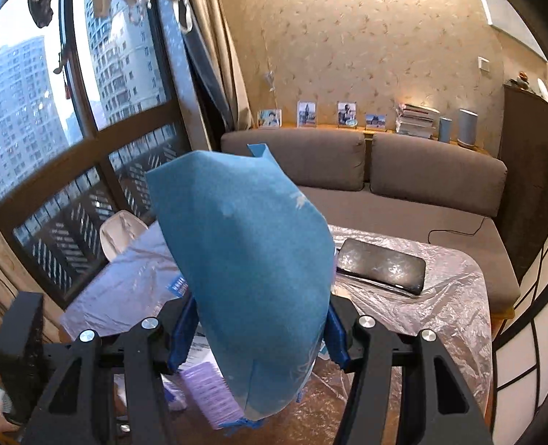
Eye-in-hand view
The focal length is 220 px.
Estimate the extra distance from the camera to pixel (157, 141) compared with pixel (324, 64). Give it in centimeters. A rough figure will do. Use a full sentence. Along the depth axis, pixel (157, 141) lies beyond pixel (324, 64) by 17 centimeters.
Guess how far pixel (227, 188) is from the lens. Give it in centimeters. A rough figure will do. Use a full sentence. The camera is separated from pixel (227, 188) by 7 centimeters.
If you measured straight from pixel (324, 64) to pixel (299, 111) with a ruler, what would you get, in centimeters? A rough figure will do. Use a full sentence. Taking depth into account, pixel (324, 64) and pixel (299, 111) are 38 centimeters apart.
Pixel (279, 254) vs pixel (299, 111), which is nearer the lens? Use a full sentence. Of pixel (279, 254) and pixel (299, 111), the shallower in depth is pixel (279, 254).
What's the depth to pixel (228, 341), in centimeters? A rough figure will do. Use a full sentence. The z-distance from the camera to pixel (228, 341) is 7 centimeters.
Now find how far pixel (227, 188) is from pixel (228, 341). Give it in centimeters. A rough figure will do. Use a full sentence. A string stretched from pixel (228, 341) to pixel (227, 188) would measure 6 centimeters.
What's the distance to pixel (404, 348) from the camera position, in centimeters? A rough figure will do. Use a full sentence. In this image, the depth of pixel (404, 348) is roughly 6 centimeters.
